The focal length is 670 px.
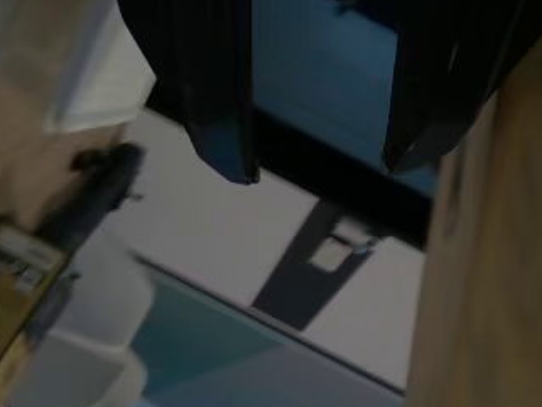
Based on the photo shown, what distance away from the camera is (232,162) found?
0.094 m

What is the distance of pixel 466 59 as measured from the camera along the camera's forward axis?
0.249 ft

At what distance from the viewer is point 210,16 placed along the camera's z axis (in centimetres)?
7.1

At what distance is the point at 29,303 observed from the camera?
0.509 m
